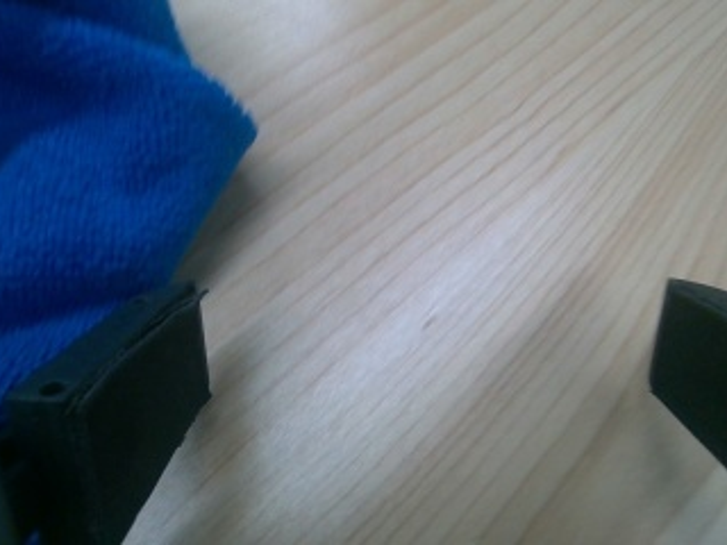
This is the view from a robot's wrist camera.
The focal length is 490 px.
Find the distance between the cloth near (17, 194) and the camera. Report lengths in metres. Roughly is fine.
0.10 m from the camera.
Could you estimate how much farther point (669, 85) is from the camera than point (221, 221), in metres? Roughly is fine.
It's 0.02 m farther away.
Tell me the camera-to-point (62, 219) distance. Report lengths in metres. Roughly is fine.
0.10 m.
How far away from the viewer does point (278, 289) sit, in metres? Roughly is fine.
Around 0.11 m.
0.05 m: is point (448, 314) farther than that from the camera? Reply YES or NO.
YES.
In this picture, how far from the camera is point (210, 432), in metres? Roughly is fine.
Estimated at 0.10 m.
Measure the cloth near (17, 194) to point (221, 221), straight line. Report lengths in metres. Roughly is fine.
0.04 m or so.
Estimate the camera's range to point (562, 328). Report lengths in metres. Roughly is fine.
It's roughly 0.11 m from the lens.
